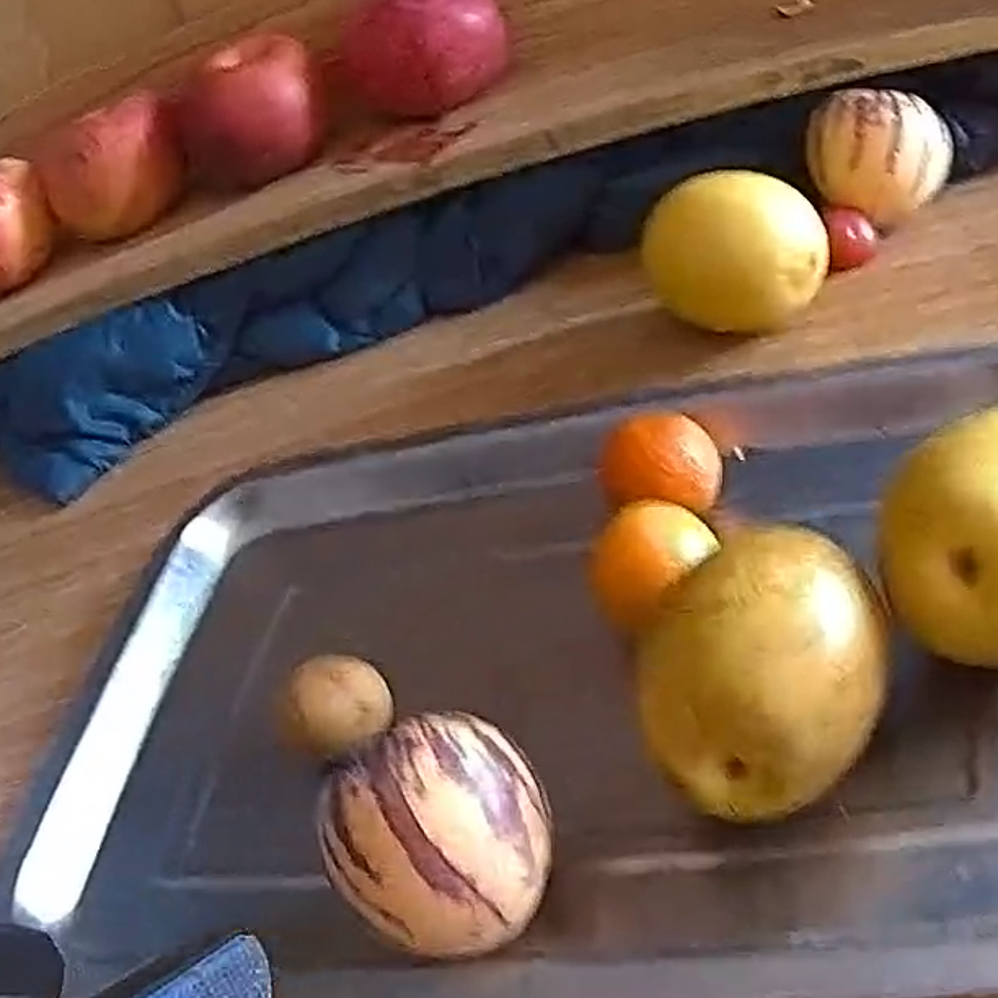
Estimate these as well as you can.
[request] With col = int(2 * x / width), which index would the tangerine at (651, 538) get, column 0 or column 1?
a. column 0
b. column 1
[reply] b.
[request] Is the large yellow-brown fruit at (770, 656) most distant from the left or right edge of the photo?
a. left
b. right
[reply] a.
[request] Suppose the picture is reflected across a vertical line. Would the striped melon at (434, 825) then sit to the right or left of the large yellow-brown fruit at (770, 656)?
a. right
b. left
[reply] a.
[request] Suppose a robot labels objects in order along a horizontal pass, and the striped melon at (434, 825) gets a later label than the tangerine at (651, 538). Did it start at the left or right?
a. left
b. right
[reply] b.
